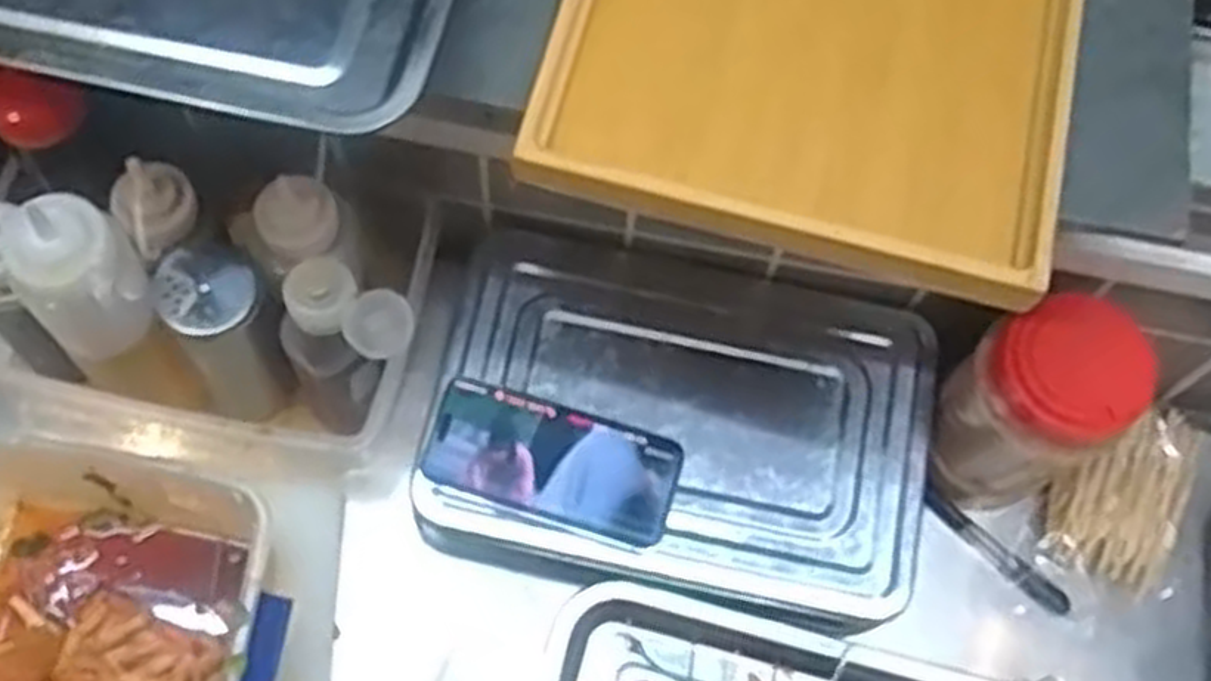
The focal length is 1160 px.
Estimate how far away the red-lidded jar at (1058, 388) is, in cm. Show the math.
Edges: (930, 472), (1139, 325)
Physical size ≈ 16.0 cm
Apparent size = √((1139 - 930)² + (472 - 325)²) = 256 px
Distance = focal length · physical size / apparent size = 1160 · 16.0 / 256 = 72.5 cm
